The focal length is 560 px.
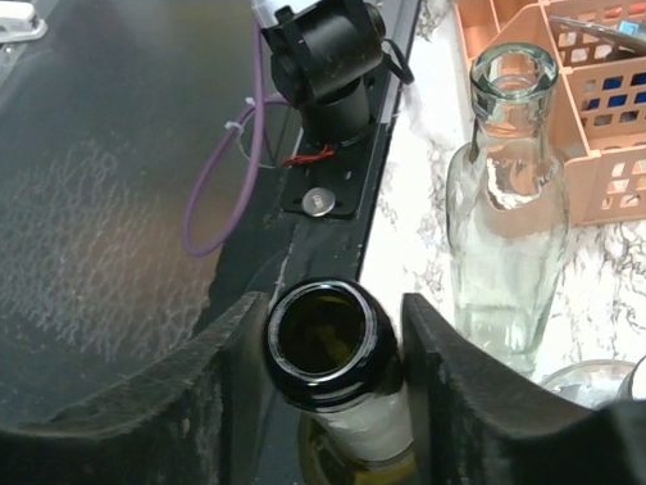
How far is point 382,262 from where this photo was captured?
45.3cm

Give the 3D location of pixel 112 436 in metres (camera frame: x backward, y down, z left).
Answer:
(-0.055, 0.019, 0.020)

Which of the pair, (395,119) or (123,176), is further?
(123,176)

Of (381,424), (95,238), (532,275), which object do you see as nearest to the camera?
(381,424)

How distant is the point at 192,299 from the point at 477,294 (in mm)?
267

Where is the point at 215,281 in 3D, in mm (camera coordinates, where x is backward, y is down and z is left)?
(-479, 33, 90)

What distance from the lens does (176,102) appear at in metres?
0.613

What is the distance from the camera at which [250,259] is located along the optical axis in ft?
1.579

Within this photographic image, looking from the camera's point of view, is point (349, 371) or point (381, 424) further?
point (381, 424)

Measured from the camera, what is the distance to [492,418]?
6.6cm

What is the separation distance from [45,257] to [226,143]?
20.2cm

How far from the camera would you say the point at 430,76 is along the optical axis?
21.51 inches

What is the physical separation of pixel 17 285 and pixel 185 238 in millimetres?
167

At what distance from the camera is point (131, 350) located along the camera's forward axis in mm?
464

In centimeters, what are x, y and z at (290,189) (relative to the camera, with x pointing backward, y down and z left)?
(-50.7, -4.8, 2.9)

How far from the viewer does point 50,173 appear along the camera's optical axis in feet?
1.970

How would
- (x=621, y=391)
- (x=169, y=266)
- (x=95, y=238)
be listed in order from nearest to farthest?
1. (x=621, y=391)
2. (x=169, y=266)
3. (x=95, y=238)

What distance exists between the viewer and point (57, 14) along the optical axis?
2.514 ft

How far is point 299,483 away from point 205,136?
0.347 meters

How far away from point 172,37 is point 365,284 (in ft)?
1.379

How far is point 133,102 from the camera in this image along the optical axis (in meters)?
0.630

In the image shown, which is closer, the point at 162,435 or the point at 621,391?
the point at 162,435

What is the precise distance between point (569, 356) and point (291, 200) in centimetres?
26.2
